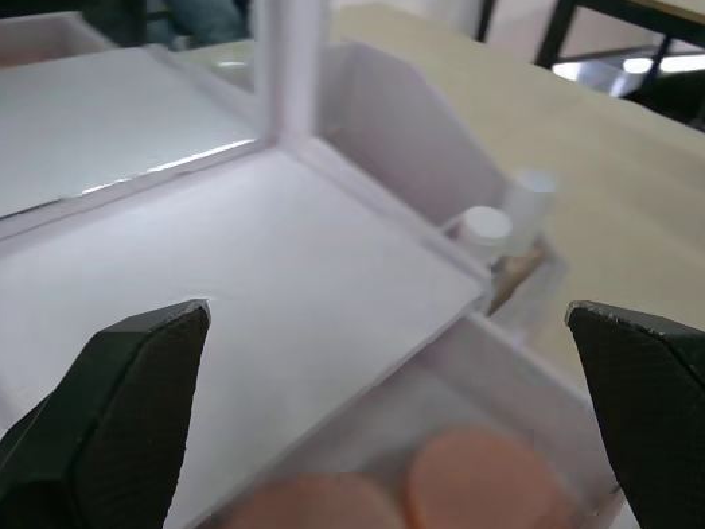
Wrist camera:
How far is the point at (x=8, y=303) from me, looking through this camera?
about 0.175 m
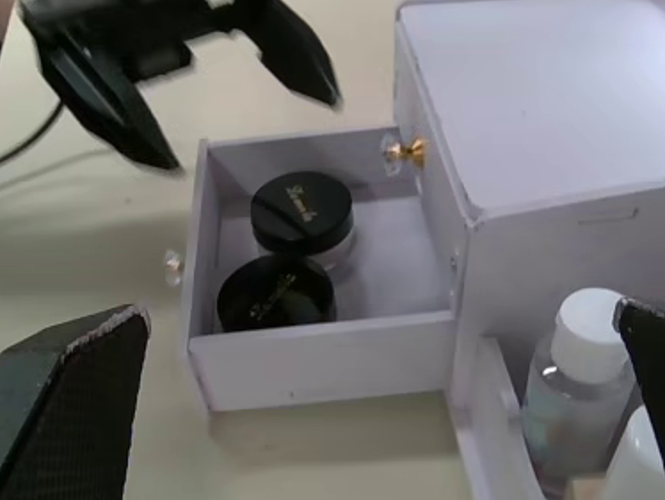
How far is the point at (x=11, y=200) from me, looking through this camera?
about 0.439 m
